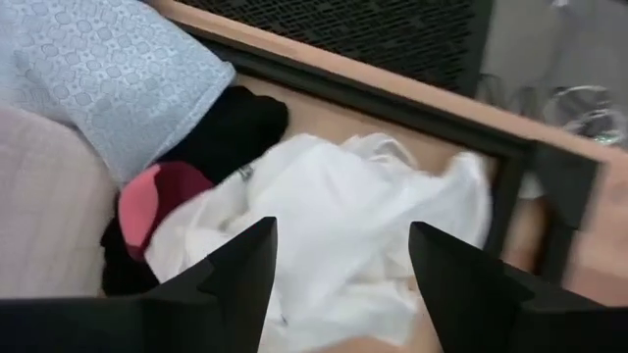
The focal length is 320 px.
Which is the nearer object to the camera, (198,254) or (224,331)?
(224,331)

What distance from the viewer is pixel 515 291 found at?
62 millimetres

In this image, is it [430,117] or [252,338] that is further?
[430,117]

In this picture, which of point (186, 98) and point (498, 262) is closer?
point (498, 262)

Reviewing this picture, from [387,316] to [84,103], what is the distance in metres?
0.23

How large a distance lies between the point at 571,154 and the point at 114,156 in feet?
1.14

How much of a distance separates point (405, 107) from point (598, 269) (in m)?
0.21

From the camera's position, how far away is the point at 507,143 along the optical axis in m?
0.26

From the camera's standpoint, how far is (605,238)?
0.881 ft

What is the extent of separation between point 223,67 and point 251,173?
0.08 metres

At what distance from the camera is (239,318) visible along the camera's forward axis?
6.9 centimetres

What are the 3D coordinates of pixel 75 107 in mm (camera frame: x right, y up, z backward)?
(-140, 41, -184)

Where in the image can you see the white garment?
(334,235)

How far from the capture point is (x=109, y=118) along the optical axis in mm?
195

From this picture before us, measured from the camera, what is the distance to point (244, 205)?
216mm

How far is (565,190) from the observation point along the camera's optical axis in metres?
0.26

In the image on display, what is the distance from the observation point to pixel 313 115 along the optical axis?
273 mm

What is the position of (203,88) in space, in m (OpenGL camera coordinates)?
(-0.075, 0.061, -0.215)
